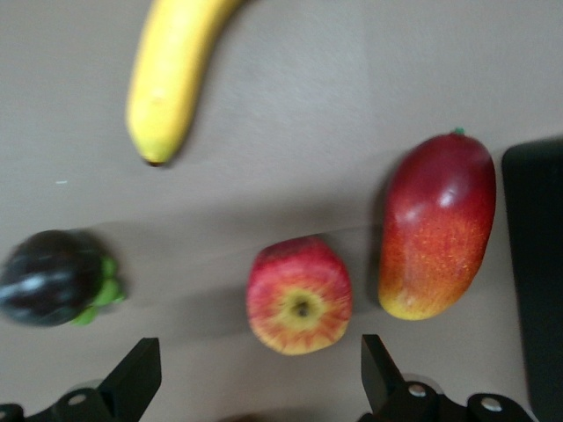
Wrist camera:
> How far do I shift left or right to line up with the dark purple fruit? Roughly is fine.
13 cm to the left
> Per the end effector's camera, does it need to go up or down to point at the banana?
up
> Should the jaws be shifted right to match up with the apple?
yep
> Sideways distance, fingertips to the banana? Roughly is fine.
5 cm to the left
